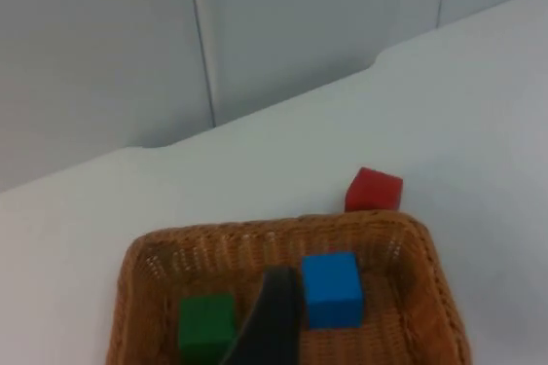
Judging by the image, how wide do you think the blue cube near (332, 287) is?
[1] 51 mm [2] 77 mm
[1]
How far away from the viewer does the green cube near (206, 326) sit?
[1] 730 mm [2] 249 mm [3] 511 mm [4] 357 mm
[3]
